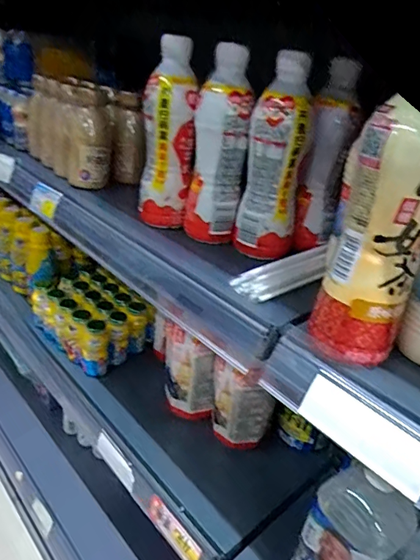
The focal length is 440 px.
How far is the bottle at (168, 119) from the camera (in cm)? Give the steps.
Opposite edges: (174, 34), (158, 228)
True size ≈ 22.2 cm
Apparent size = √((174 - 158)² + (228 - 34)²) = 195 px
Depth = focal length · true size / apparent size = 440 · 22.2 / 195 = 50.1 cm
